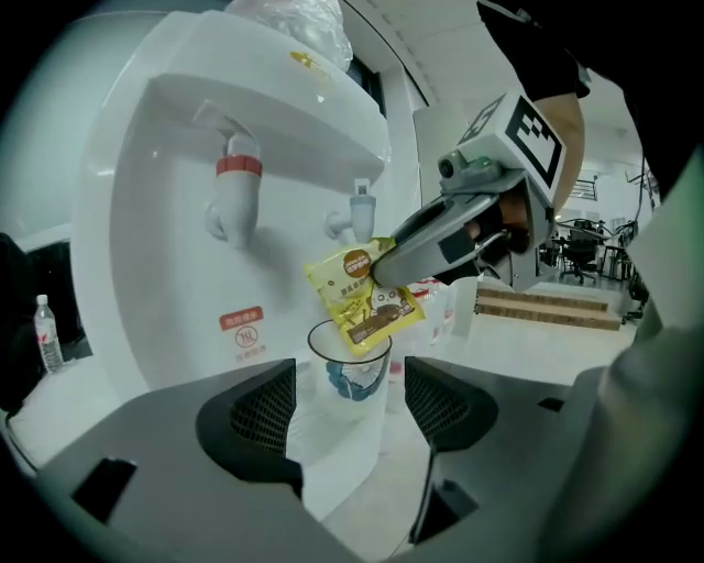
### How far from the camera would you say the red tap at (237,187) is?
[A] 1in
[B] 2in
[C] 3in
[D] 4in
[C]

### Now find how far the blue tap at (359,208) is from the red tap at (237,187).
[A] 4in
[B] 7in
[A]

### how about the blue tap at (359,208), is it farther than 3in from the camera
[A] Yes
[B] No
[A]

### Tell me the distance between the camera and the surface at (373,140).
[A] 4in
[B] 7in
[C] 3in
[B]

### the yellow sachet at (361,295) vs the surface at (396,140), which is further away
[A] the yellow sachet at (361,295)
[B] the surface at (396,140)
[B]

